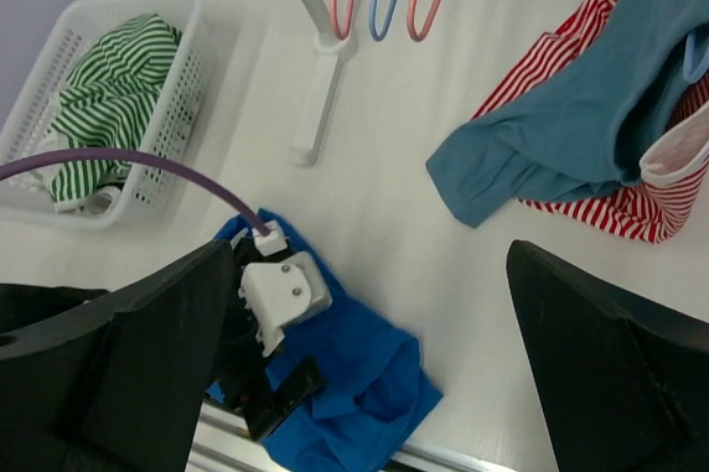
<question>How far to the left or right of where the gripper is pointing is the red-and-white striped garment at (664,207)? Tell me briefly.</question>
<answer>Approximately 206 mm to the right.</answer>
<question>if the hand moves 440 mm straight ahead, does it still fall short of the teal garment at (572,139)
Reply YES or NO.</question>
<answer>NO</answer>
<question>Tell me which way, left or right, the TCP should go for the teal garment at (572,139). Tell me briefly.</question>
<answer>Right, as far as I can tell.</answer>
